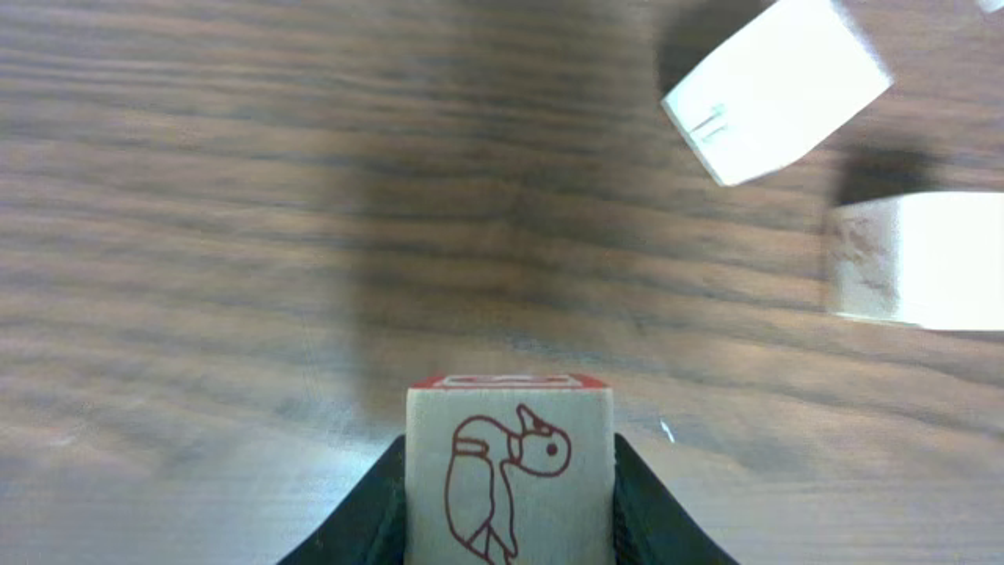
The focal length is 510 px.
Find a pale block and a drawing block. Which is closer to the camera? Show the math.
Pale block: at (796, 72), depth ≈ 11.4 cm
Drawing block: at (510, 433), depth ≈ 7.6 cm
Comparison: 7.6 < 11.4
Closer to the camera: drawing block
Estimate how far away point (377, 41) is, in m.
0.138
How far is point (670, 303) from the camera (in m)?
0.145
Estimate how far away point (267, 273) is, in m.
0.138
